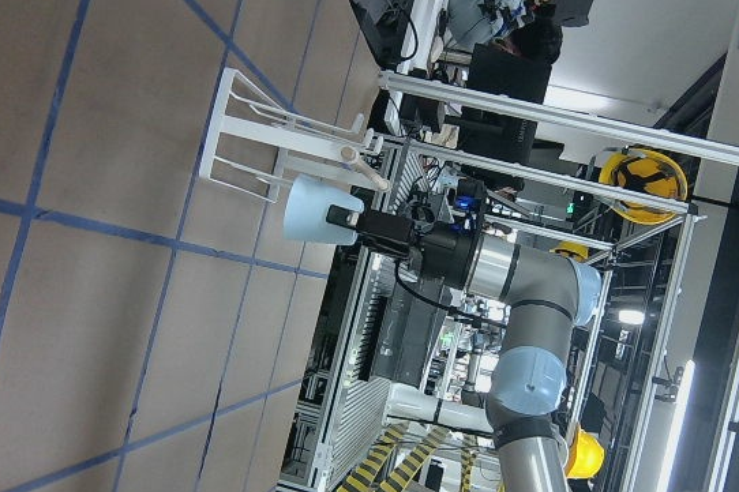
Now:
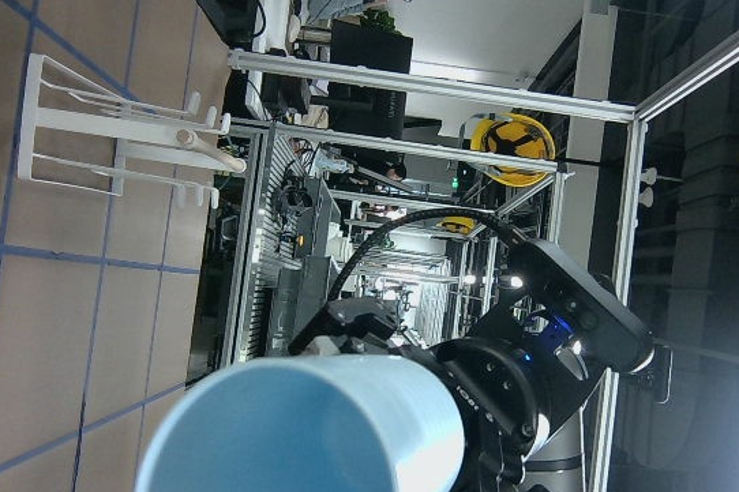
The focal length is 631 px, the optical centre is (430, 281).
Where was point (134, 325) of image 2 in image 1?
[269, 320]
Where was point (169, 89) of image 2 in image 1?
[326, 105]
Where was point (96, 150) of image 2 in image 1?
[261, 158]
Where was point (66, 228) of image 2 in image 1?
[228, 228]
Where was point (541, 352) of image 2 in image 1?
moved
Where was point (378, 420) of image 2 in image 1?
moved
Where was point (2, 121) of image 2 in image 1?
[193, 131]
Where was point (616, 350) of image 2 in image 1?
moved
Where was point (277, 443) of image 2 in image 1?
moved
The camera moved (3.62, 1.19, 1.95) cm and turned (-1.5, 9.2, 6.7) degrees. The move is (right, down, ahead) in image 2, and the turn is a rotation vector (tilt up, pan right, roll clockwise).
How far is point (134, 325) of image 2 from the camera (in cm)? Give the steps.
In image 1: (269, 320)
Lens distortion: small
Without the rotation = (269, 320) rotated by (1.5, -9.2, -6.7) degrees = (161, 331)
Parallax in x = 161 − 134 = 27 px
Pixels from centre = 161 − 430 = -269 px
Depth = (focal length × move right − pixels from centre × move ahead) ÷ parallax = (631 × 3.62 − (-269) × 1.95) ÷ 27 = (2284.22 − (-524.55)) ÷ 27 = 2808.77 ÷ 27 = 104.0 cm
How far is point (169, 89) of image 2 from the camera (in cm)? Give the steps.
In image 1: (326, 105)
Lens distortion: small
Without the rotation = (326, 105) rotated by (1.5, -9.2, -6.7) degrees = (195, 99)
Parallax in x = 195 − 169 = 26 px
Pixels from centre = 195 − 430 = -235 px
Depth = (focal length × move right − pixels from centre × move ahead) ÷ parallax = (631 × 3.62 − (-235) × 1.95) ÷ 26 = (2284.22 − (-458.25)) ÷ 26 = 2742.47 ÷ 26 = 105.5 cm
